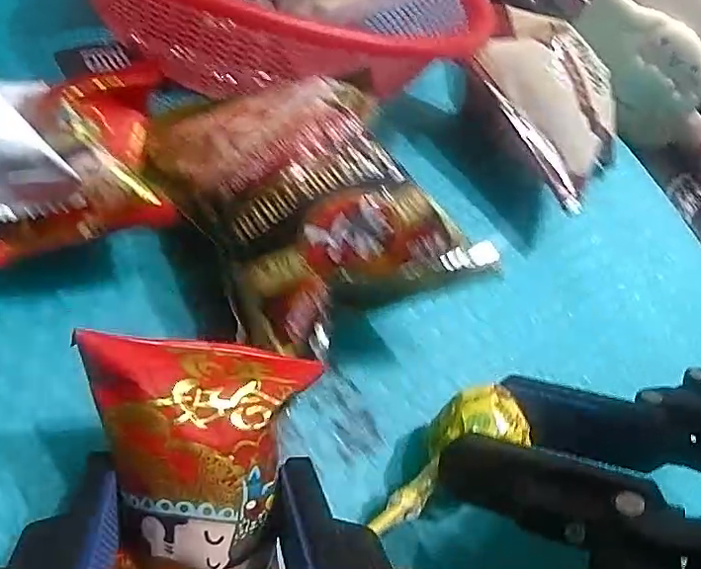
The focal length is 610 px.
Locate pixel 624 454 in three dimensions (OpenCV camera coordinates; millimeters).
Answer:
(79, 45, 153)

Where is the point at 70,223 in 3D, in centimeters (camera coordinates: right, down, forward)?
(-7.0, -1.6, 14.2)

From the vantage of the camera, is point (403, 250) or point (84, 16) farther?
point (84, 16)

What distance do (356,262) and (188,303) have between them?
5.0 centimetres

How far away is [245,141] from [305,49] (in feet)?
0.13

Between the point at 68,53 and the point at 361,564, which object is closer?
the point at 361,564

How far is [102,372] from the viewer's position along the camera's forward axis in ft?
0.34

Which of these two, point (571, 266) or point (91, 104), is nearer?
point (91, 104)

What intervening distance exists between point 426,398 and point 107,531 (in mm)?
109

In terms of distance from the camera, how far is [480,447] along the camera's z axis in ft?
0.46

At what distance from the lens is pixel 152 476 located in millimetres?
101

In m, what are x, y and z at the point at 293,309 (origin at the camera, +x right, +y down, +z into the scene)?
(-0.014, 0.006, 0.147)

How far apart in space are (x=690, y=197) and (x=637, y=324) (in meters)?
0.19

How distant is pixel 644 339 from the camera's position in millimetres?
243

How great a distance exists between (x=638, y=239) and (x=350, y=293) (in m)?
0.20

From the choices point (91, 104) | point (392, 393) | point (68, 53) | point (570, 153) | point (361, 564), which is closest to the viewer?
point (361, 564)

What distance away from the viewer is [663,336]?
252 millimetres

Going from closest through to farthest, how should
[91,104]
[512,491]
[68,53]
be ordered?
[512,491]
[91,104]
[68,53]

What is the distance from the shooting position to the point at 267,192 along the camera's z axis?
0.15m

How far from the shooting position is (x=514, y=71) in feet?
0.77

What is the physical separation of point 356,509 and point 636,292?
0.582ft

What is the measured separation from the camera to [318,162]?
0.488 feet

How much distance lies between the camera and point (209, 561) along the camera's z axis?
3.95 inches
